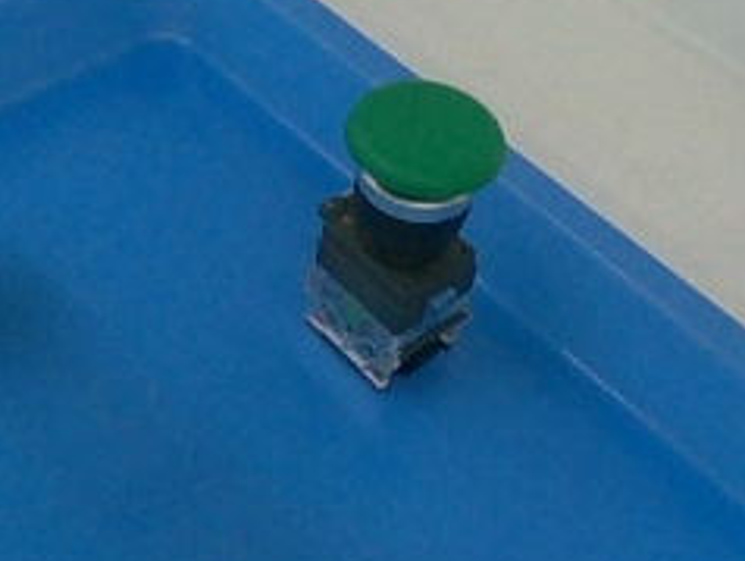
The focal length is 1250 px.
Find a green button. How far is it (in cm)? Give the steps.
Position in the image: (427, 142)
Edges: (349, 141), (505, 141)
Span in pixels = 505 - 349 = 156 px
Physical span ~ 3.7 cm
Depth = focal length * physical span / span in pixels = 1250 * 3.7 / 156 = 29.6 cm
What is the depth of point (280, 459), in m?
0.32
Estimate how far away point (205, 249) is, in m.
0.36
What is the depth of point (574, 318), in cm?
35.2
